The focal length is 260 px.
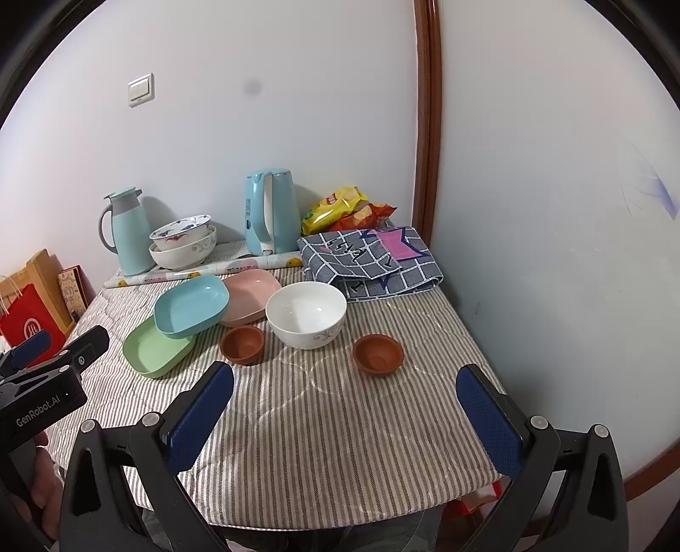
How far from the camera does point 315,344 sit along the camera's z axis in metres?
0.36

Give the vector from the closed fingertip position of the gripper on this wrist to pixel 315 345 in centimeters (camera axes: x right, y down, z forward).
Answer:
(-4.3, 4.3, 23.4)

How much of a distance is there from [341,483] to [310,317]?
26.4 centimetres

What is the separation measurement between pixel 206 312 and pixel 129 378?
0.627 ft

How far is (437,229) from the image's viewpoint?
0.73 metres

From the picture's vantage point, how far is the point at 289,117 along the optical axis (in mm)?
565

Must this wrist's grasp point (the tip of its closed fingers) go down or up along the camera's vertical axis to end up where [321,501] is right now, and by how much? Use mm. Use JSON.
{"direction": "down", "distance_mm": 189}

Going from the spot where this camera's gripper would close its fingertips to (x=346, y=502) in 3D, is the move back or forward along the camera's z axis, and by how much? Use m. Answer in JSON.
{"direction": "forward", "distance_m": 0.082}

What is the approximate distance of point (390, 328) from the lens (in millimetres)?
431

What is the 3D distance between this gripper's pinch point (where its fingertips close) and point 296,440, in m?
0.21

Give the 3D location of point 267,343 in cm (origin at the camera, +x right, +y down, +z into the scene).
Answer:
(-12.4, 8.7, 40.1)

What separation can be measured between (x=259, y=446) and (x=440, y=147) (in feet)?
2.51

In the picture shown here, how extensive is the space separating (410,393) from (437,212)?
555 mm

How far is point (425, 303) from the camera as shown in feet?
1.58

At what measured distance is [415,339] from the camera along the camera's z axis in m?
0.41

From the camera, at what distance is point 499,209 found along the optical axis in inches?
17.43

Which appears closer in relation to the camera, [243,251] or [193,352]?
[193,352]

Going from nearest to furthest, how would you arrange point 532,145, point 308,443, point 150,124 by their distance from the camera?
point 308,443 → point 532,145 → point 150,124

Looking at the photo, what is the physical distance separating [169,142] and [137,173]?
0.14 m

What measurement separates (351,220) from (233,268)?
29.3 centimetres

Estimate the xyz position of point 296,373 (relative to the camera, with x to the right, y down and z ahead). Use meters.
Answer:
(-0.070, 0.119, 0.356)

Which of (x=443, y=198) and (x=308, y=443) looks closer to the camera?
(x=308, y=443)

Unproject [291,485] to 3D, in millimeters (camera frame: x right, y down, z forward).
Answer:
(-59, 215, 225)

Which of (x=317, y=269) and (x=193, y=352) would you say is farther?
(x=317, y=269)

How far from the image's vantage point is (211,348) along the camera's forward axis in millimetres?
385

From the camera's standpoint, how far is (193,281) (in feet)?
1.45

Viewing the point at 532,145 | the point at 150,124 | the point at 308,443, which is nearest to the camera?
the point at 308,443
